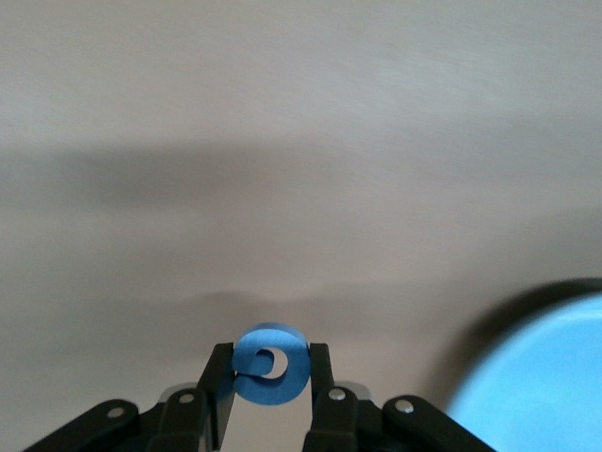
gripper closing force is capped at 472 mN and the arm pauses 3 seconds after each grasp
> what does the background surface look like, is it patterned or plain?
it's plain and pale grey-beige, with soft blurry shadows across it.
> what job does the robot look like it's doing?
picking up or moving a small curled piece
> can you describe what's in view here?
a black two-fingered gripper is holding a small blue curled piece at the bottom of the photo. part of a round, bright blue object shows in the lower right corner. the rest is a plain, pale greyish surface with soft shadows.
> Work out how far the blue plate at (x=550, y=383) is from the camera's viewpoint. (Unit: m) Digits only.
0.229
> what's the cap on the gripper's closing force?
the closing force is capped at 472 mN.
